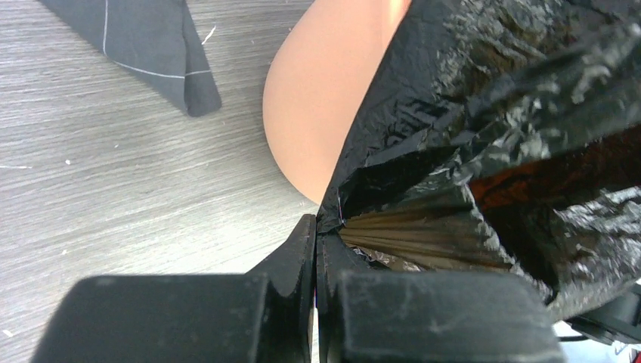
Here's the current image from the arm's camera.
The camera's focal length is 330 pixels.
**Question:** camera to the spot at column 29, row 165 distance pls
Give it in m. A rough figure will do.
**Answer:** about 0.25 meters

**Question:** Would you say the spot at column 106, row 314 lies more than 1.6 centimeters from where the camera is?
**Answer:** yes

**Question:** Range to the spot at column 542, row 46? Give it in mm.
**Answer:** about 113 millimeters

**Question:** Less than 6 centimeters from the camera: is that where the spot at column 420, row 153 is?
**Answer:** no

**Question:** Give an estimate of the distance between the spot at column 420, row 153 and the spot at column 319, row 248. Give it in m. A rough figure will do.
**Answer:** about 0.05 meters

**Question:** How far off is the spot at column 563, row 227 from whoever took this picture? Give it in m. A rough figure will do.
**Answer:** about 0.15 meters

